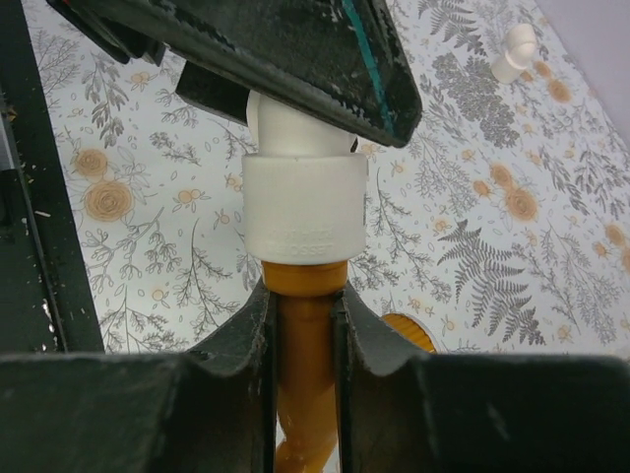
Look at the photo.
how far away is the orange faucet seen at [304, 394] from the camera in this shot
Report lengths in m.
0.119 metres.
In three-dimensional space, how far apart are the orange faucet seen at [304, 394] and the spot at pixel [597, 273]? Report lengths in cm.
48.2 centimetres.
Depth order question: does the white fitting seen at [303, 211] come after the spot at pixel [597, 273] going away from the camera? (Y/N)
N.
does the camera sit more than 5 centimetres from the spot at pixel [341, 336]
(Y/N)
Y.
